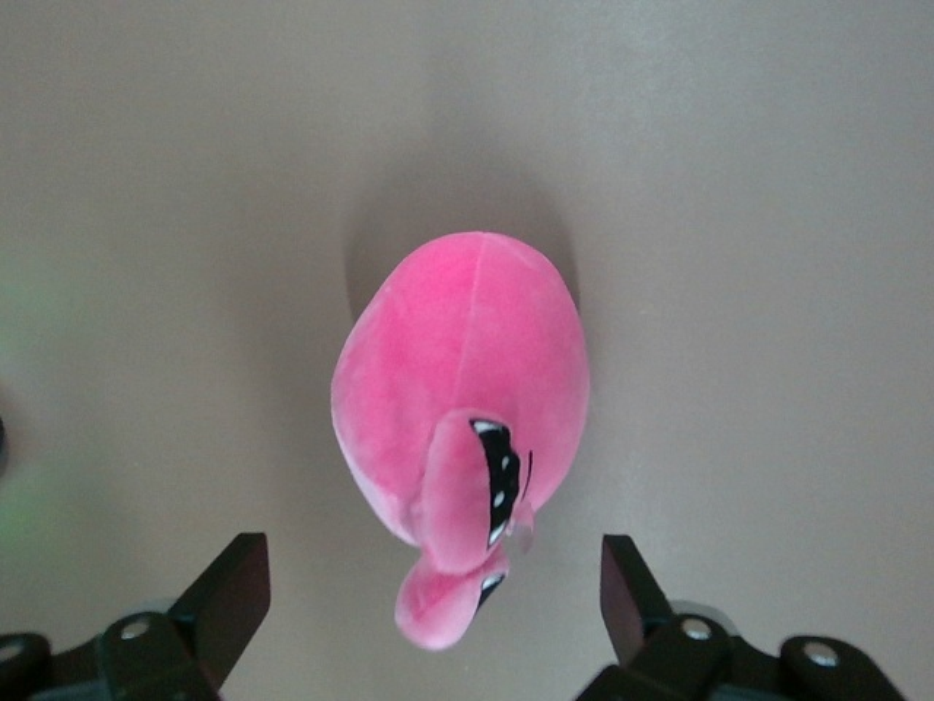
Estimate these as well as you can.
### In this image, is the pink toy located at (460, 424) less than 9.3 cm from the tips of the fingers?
yes

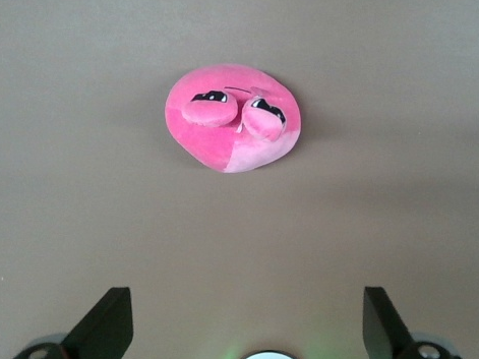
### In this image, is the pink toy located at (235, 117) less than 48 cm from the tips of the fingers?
yes

